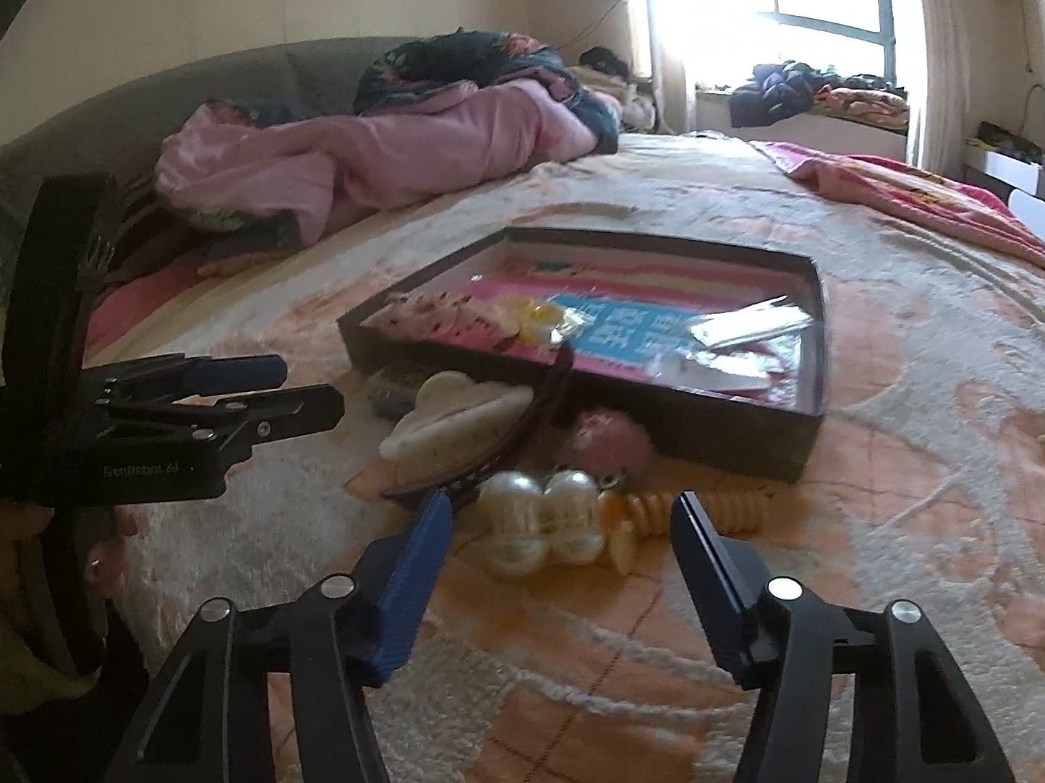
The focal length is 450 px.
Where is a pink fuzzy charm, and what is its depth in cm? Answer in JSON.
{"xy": [607, 445], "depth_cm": 17.9}
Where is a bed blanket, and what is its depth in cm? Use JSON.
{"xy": [562, 712], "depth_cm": 11.0}
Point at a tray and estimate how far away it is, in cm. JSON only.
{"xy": [751, 434], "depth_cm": 17.8}
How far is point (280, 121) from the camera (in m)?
0.812
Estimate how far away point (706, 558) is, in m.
0.085
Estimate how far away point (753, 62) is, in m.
2.178
